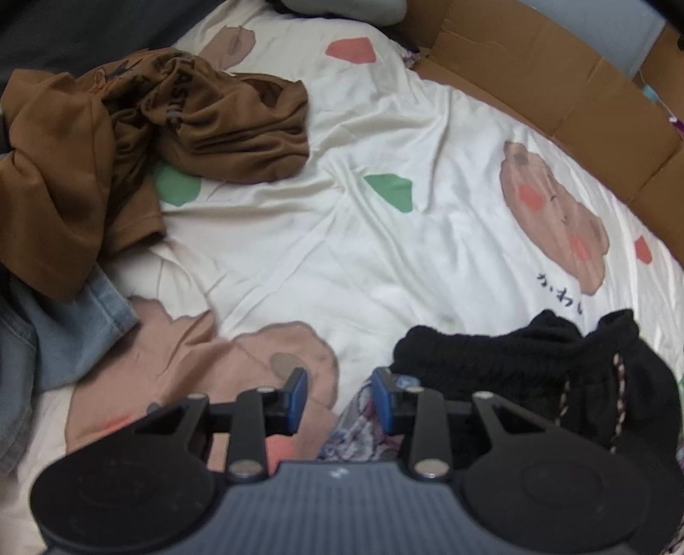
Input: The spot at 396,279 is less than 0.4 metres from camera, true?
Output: yep
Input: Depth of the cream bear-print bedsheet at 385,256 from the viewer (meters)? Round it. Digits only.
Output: 0.24
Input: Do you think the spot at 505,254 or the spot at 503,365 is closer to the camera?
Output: spot at 503,365
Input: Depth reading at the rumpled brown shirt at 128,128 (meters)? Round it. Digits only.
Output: 0.18
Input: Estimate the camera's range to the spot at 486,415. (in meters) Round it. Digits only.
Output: 0.07
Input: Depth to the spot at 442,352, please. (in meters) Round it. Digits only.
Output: 0.18
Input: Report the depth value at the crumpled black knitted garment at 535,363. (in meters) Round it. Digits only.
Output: 0.17
